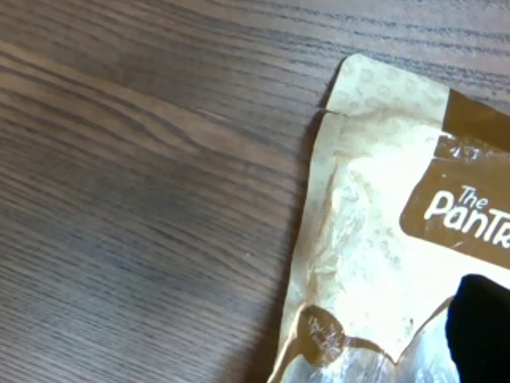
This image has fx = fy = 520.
> In the camera view, which side of the packet at (461, 189), right or left, faces away from the gripper?
right
> Scanning the camera image from right to left, does the packet at (461, 189) show up earlier than the gripper?
yes
